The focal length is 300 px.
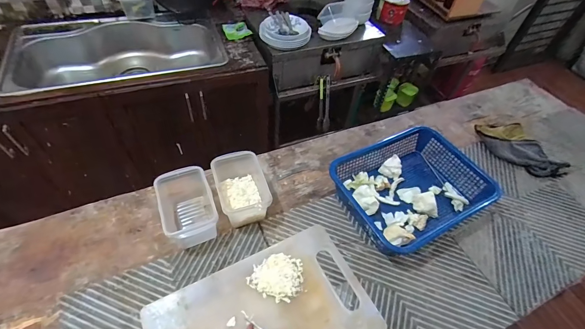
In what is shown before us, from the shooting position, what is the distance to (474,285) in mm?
629

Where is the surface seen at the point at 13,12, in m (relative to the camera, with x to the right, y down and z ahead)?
(-1.209, -0.659, 1.289)

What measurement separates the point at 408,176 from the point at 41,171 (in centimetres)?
142.9

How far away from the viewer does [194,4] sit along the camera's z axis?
1.447 meters

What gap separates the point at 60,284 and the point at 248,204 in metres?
0.394

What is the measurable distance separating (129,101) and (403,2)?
1370 millimetres

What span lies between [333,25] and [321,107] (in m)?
0.368

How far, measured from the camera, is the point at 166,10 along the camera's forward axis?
4.695 feet

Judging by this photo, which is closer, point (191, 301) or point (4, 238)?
point (191, 301)

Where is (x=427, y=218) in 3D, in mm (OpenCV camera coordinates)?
(310, 124, 687)

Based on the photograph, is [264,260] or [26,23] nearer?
[264,260]

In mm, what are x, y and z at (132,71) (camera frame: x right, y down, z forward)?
(-807, -468, 1503)

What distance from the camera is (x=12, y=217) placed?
50.77 inches

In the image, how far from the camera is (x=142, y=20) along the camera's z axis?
1.415m

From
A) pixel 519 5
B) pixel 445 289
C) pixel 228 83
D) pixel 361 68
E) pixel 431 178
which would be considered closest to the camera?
pixel 445 289

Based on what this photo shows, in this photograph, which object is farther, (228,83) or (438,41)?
(438,41)

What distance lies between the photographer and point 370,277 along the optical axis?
618mm

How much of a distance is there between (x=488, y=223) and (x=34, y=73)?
5.772 ft

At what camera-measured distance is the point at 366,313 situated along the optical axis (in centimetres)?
57.2

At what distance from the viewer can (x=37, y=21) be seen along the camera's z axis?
4.427 feet

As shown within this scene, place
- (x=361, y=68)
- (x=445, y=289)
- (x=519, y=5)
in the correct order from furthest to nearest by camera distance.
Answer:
(x=519, y=5) → (x=361, y=68) → (x=445, y=289)

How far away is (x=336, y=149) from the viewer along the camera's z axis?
855mm

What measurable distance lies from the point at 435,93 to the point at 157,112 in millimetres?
1902
